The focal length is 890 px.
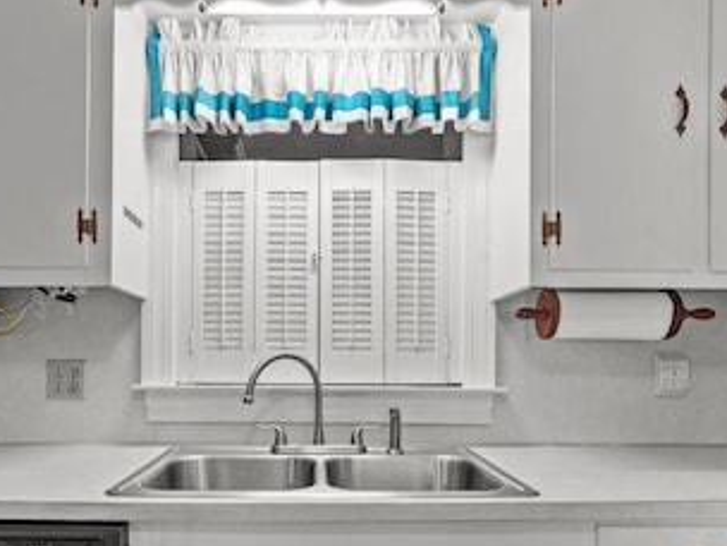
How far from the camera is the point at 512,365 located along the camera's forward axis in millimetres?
2572

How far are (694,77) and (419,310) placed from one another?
92cm

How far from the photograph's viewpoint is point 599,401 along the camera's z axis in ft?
8.45

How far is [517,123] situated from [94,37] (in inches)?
42.2

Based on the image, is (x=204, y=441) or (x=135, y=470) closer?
(x=135, y=470)

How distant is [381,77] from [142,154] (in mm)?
677

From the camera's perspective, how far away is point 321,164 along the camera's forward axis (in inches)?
103

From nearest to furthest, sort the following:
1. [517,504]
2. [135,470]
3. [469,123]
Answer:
[517,504]
[135,470]
[469,123]

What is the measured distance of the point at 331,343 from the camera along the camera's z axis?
2567 millimetres

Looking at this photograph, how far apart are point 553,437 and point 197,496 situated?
1215 millimetres

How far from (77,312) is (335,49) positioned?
3.37ft

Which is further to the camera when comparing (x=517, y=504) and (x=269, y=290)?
(x=269, y=290)

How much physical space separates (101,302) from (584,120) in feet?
4.58

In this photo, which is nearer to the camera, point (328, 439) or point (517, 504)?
point (517, 504)

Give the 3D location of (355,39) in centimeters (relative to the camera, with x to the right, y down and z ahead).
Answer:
(-3, -61, 240)

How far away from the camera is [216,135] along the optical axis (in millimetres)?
2592

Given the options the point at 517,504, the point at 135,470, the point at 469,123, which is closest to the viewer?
the point at 517,504

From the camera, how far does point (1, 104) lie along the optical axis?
7.08 feet

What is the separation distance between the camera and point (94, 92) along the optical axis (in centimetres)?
218

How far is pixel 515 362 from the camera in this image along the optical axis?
257 cm

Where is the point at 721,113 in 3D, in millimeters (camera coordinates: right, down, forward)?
(864, -380, 2260)

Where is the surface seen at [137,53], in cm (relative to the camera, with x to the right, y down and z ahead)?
(-59, -57, 235)

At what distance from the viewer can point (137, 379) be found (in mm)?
2508
